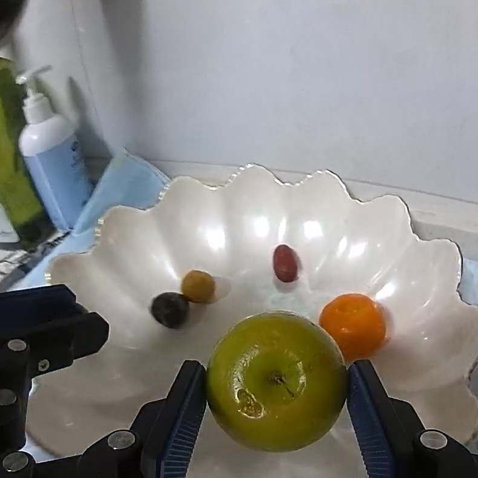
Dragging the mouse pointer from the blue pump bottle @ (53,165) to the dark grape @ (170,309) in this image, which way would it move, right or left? right
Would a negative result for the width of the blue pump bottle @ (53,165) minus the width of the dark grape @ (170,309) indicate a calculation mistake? yes
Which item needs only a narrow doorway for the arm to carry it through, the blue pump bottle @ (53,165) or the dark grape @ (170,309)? the dark grape
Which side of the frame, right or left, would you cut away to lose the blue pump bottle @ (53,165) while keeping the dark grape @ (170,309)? left
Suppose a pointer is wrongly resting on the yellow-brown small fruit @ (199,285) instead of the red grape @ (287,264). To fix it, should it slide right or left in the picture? right
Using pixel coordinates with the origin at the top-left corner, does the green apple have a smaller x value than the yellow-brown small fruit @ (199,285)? no
